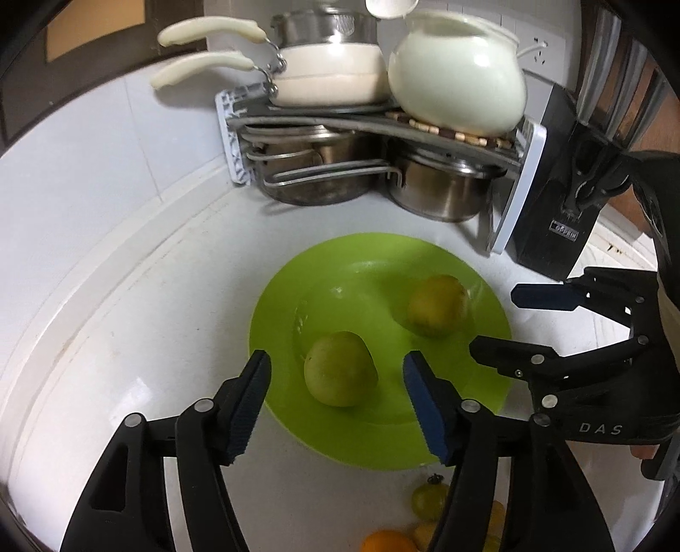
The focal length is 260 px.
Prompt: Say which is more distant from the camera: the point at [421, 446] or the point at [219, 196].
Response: point at [219, 196]

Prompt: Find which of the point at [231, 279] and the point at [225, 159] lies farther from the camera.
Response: point at [225, 159]

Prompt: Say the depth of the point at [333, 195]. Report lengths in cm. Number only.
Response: 33.4

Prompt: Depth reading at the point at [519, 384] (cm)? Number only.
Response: 17.6

